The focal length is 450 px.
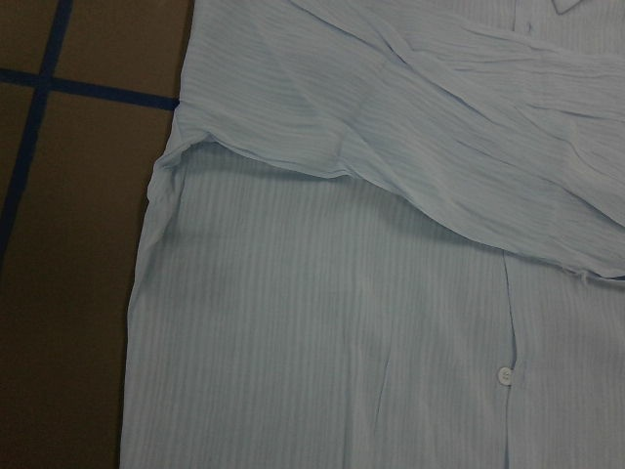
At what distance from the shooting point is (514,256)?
34.5cm

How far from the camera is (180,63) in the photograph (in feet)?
1.077

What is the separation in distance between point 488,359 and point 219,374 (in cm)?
18.8

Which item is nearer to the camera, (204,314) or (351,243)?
(204,314)

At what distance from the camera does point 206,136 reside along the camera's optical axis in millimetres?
319

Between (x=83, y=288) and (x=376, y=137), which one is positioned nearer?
(x=83, y=288)

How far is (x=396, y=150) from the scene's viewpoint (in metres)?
0.345

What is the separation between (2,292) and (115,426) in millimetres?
106

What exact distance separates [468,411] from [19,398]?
0.284 m

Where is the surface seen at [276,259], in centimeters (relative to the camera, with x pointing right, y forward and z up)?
(-2.5, 31.0, -1.5)

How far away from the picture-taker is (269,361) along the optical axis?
295 mm

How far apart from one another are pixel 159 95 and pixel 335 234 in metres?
0.158

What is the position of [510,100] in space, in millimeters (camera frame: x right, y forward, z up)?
(163, 376, 114)

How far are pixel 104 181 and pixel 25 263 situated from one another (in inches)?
2.74

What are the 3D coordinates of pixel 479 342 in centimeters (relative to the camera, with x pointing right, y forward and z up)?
(11.9, 32.5, -7.5)

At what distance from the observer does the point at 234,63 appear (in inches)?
13.28

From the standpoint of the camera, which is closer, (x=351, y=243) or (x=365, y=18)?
(x=351, y=243)

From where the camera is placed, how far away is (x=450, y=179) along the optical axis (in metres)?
0.348

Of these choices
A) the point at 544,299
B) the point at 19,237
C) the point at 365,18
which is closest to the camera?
the point at 19,237

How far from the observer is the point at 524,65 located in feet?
1.269

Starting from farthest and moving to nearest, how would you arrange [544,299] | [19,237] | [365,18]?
[365,18] > [544,299] > [19,237]

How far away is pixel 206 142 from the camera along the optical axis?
1.048 ft

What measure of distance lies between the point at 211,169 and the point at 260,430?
175 millimetres
